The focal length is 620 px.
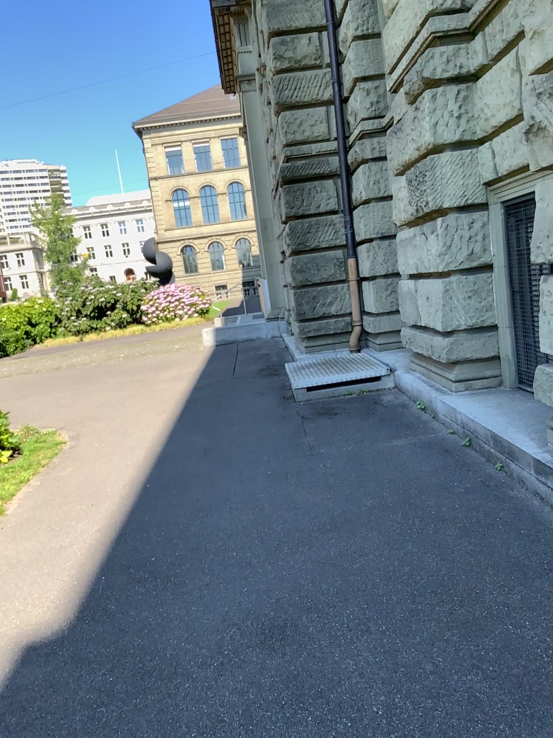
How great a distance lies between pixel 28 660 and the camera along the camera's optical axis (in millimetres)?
2643

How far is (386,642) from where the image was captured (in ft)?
7.94

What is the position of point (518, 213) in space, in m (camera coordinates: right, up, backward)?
(1.90, 1.15, -4.82)

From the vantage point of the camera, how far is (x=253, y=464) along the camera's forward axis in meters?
4.88

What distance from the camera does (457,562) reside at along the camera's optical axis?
2963 mm

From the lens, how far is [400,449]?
4781 millimetres

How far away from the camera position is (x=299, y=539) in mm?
3467

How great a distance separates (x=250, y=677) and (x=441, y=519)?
5.10 feet

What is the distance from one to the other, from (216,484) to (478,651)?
2537 millimetres

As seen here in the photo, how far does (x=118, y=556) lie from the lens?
3557 millimetres

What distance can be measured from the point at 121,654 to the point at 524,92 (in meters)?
3.46

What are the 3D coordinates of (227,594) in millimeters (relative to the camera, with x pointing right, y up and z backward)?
(-229, -1119, -2965)

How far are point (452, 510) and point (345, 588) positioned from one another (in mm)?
990

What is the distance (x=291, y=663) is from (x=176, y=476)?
8.57 ft

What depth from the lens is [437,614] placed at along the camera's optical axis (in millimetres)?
2566

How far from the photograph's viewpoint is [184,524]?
3.88m

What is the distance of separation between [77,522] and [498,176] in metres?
3.94

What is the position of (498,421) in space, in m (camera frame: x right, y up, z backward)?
(1.60, -0.43, -4.42)
